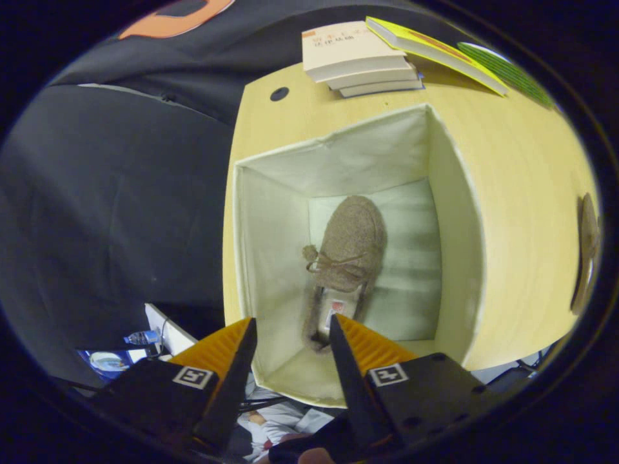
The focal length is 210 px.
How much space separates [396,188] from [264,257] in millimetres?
203

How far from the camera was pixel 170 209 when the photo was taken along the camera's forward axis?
73.9 cm

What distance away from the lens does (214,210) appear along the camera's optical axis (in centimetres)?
91.8

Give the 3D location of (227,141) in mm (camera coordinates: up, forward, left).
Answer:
(497, 860, 377)

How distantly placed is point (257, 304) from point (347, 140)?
0.194 meters

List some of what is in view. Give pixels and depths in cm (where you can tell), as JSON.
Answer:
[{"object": "water bottle", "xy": [142, 338]}, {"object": "light wooden table", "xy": [523, 167]}, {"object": "cream fabric storage box", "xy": [456, 212], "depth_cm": 14.4}, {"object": "yellow-green book", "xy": [433, 51]}]

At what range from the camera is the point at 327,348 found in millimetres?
230

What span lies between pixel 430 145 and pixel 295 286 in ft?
0.790

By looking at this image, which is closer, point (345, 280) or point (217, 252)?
point (345, 280)

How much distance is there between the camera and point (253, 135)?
431mm

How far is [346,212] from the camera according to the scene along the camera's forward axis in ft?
0.883

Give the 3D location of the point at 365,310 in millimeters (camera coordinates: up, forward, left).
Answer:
(-125, 269, -81)

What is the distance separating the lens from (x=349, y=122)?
31.9 centimetres

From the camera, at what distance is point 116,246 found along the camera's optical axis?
558mm

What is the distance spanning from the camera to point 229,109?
687 millimetres

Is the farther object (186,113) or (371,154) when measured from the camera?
(186,113)

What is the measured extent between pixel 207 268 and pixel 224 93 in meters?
0.913

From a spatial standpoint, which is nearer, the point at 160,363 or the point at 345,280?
the point at 160,363
